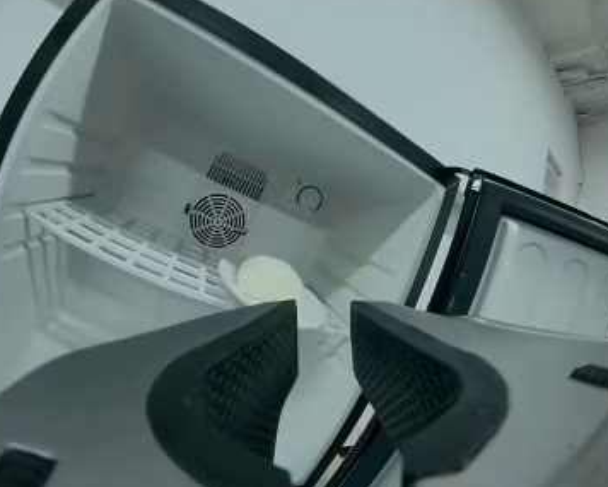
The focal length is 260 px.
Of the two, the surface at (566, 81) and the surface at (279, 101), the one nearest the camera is the surface at (279, 101).
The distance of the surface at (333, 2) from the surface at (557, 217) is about 81 cm.
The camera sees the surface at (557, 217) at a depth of 19 cm.
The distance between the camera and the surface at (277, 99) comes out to 20 cm.
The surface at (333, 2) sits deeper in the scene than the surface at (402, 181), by 28 cm.
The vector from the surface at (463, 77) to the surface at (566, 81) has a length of 165 cm.
